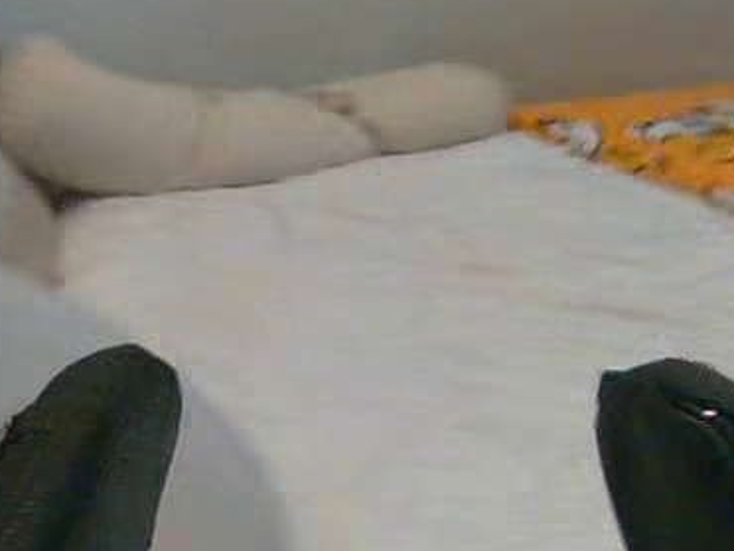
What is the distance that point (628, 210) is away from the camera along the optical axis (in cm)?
89.6

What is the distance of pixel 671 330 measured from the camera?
639 millimetres

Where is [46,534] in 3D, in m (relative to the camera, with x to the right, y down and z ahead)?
(-0.026, 0.021, 0.062)

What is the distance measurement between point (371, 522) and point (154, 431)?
0.373 meters

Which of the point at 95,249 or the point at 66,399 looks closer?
the point at 66,399

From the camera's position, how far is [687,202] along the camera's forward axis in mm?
910

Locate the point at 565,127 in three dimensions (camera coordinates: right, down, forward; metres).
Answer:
(0.281, -0.209, 1.181)

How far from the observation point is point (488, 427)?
52.7 centimetres

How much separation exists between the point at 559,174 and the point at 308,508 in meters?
0.679

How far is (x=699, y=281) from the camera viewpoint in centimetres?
72.7

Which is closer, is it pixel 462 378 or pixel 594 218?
pixel 462 378

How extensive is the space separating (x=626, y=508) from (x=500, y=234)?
2.546ft

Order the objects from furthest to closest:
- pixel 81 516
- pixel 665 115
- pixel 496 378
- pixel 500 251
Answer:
pixel 665 115, pixel 500 251, pixel 496 378, pixel 81 516

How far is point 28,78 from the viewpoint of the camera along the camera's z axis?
3.096 ft

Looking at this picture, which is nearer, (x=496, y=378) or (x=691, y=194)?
(x=496, y=378)

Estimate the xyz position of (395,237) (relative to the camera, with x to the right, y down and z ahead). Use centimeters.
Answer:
(2.9, -3.8, 85.8)

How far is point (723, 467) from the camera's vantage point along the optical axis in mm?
75

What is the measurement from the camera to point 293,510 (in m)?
0.454

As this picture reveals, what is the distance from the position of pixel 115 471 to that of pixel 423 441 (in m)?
0.453

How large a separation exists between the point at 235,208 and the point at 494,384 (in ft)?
1.599

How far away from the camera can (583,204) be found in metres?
0.922

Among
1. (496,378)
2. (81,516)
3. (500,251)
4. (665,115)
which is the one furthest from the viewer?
(665,115)

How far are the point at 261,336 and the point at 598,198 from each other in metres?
0.461
